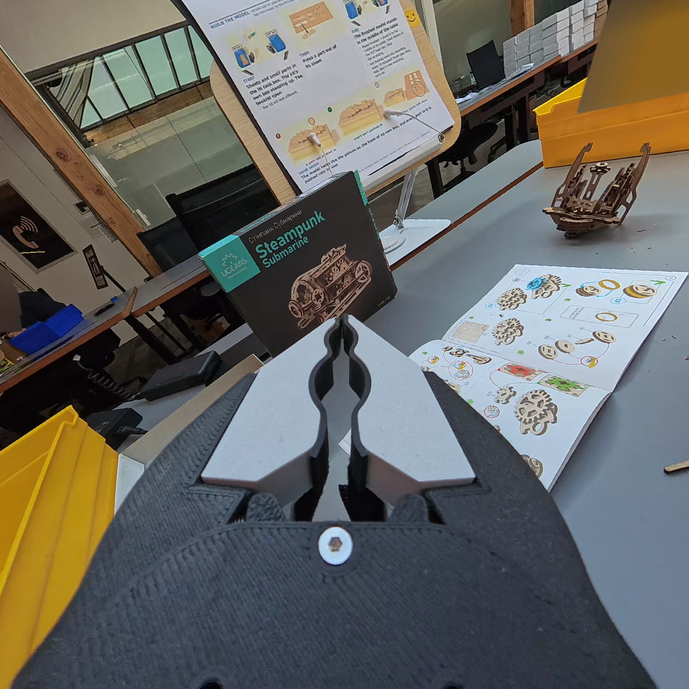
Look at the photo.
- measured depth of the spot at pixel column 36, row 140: 1.797 metres
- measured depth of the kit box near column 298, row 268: 0.322 metres
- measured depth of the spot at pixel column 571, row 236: 0.357 metres
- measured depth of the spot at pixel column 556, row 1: 4.734 metres
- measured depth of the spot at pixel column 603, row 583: 0.137 metres
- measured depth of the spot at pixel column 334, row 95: 0.406 metres
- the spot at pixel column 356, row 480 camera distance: 0.222 metres
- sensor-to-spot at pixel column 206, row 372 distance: 0.443 metres
